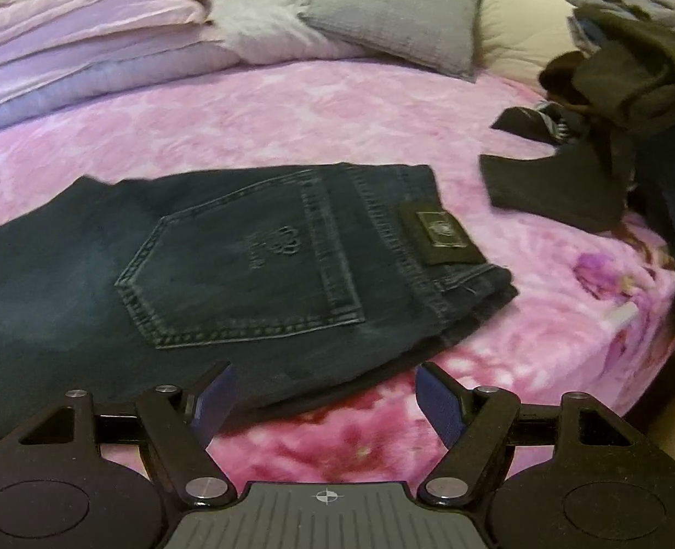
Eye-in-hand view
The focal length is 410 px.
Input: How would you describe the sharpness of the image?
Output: Slightly soft and grainy.
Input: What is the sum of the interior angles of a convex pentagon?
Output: The interior angles of a convex pentagon sum to 540 degrees.
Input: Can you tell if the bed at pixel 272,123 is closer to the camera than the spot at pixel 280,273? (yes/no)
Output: no
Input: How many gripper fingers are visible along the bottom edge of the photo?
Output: Two gripper fingers are visible.
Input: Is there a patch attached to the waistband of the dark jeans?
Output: Yes, there is a patch attached to the waistband of the jeans.
